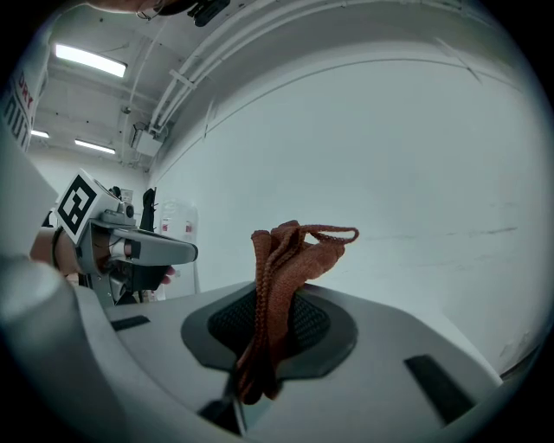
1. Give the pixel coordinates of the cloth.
(290, 254)
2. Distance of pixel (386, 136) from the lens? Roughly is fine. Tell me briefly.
Roughly 428 millimetres.
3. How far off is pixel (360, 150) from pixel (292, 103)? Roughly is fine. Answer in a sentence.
I get 578 millimetres.
